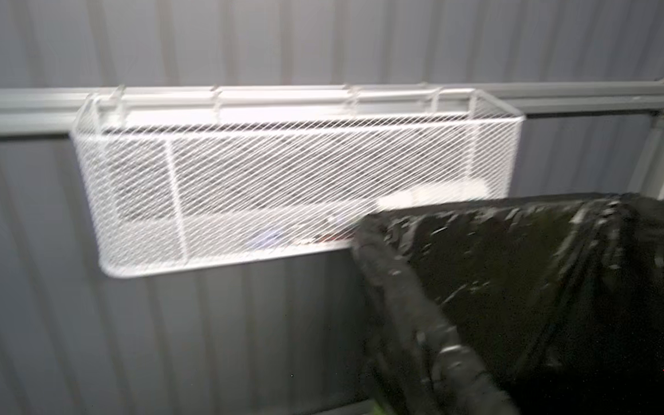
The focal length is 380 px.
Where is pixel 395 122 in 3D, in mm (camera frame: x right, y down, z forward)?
(70, -88, 445)

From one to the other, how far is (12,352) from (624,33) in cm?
85.0

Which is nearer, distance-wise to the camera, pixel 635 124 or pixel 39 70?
pixel 39 70

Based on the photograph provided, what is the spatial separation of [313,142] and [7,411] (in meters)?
0.49

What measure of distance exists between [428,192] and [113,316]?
0.39m

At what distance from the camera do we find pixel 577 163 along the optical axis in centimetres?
60.6

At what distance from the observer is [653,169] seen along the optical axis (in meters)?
0.64

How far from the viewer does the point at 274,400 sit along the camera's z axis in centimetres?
58.7

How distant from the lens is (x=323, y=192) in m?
0.35

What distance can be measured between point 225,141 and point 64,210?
0.22m

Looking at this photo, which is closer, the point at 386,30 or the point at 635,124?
the point at 386,30

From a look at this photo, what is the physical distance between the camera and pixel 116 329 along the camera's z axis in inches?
17.95

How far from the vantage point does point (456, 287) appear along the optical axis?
38.8cm

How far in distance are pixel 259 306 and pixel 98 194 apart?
0.28m

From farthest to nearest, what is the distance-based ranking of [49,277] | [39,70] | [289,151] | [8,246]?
[49,277]
[8,246]
[39,70]
[289,151]

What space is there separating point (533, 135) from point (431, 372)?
45.9 centimetres

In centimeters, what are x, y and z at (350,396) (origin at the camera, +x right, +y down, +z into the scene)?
(3.2, 30.2, 64.0)

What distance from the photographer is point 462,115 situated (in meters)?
0.47

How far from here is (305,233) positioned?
1.162ft

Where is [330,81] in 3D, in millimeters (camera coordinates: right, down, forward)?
(-2, -129, 438)

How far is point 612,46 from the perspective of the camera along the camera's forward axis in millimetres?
543

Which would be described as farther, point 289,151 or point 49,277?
point 49,277

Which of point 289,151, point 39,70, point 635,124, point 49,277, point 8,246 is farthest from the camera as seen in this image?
point 635,124
